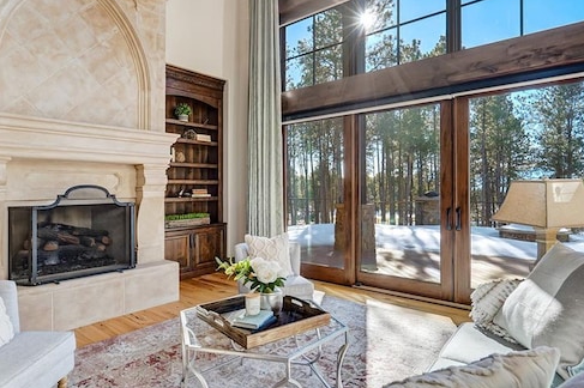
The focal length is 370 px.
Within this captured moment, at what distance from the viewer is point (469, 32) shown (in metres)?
3.89

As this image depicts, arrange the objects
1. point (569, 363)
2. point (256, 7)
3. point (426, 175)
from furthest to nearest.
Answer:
1. point (256, 7)
2. point (426, 175)
3. point (569, 363)

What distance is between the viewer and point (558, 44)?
3355mm

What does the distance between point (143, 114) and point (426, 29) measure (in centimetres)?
325

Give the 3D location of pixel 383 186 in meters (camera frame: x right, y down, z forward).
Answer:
(1.06, -0.09, 4.50)

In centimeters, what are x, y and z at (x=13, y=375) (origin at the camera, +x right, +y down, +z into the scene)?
(-126, 82, 155)

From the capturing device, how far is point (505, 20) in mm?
3710

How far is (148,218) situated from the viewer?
397 cm

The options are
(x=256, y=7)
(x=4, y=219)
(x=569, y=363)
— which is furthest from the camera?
(x=256, y=7)

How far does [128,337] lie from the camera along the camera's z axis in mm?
2971

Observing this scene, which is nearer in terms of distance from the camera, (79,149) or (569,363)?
(569,363)

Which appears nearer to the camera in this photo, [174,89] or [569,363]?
[569,363]

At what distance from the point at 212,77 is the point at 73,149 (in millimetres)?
2534

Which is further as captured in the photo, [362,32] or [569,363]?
[362,32]

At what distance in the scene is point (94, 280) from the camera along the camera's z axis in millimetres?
3330

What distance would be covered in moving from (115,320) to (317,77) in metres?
3.79

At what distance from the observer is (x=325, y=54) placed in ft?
16.2

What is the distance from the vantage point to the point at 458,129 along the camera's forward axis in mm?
3951

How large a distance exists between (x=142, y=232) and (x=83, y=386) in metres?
1.92

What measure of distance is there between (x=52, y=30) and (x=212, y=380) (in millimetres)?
3463

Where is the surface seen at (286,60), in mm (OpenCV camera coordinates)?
(-106, -1939, 5376)

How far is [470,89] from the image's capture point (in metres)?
3.80

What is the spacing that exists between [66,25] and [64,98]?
728 mm
